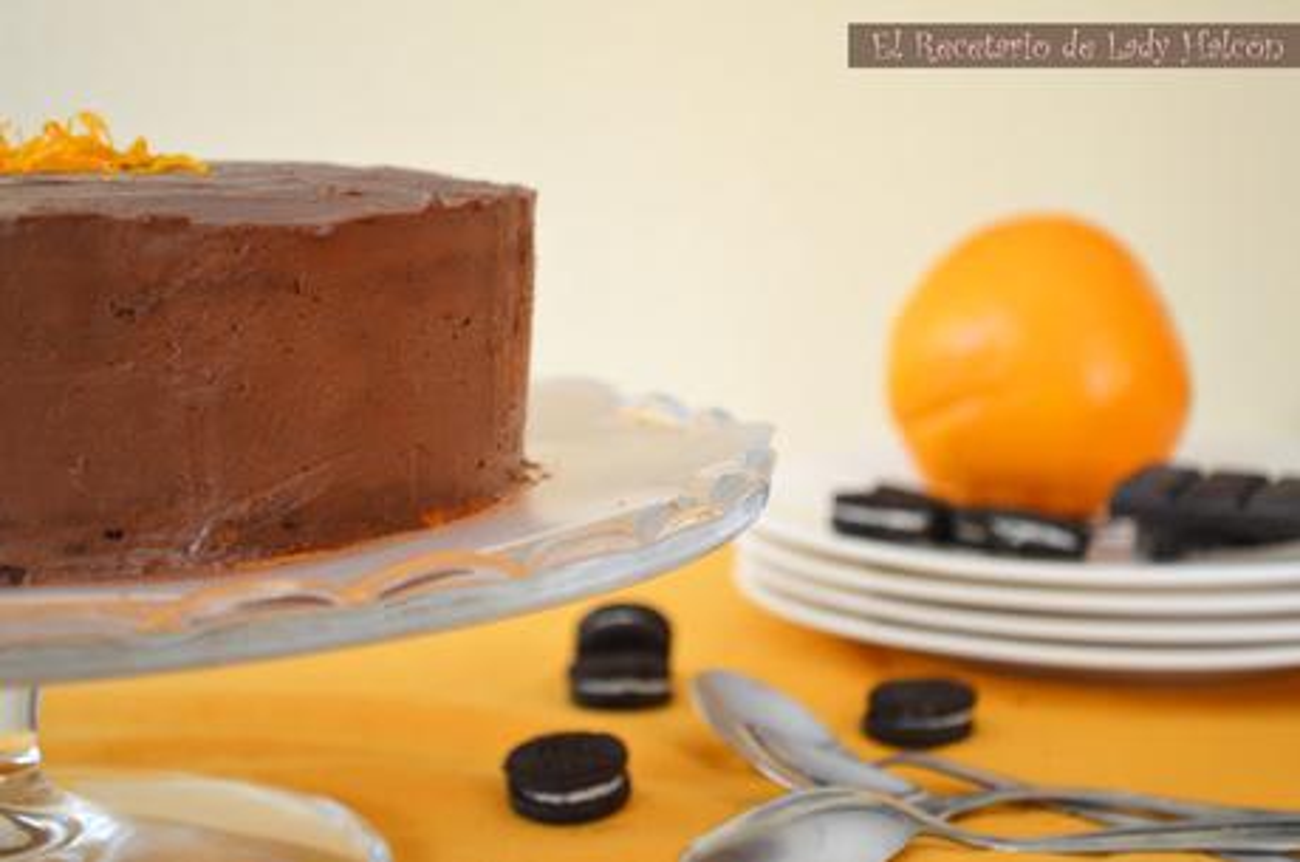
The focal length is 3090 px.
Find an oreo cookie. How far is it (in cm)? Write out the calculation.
Location: (1021, 532)
Endpoints: (953, 527), (1089, 541)
Span in pixels = sqrt((1089 - 953)**2 + (541 - 527)**2) = 137 px
Actual span ~ 4.3 cm
Distance from the camera = focal length * actual span / span in pixels = 3090 * 4.3 / 137 = 97.0 cm
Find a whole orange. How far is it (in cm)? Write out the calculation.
Location: (1035, 368)
Endpoints: (925, 476), (1140, 269)
Span in pixels = sqrt((1140 - 925)**2 + (476 - 269)**2) = 298 px
Actual span ~ 10.1 cm
Distance from the camera = focal length * actual span / span in pixels = 3090 * 10.1 / 298 = 104.7 cm
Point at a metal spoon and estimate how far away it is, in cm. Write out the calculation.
Location: (840, 767)
Endpoints: (699, 710), (1287, 812)
Span in pixels = sqrt((1287 - 699)**2 + (812 - 710)**2) = 597 px
Actual span ~ 17.0 cm
Distance from the camera = focal length * actual span / span in pixels = 3090 * 17.0 / 597 = 88.0 cm
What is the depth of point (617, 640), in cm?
94.8
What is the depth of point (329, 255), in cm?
78.1
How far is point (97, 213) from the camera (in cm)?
75.7
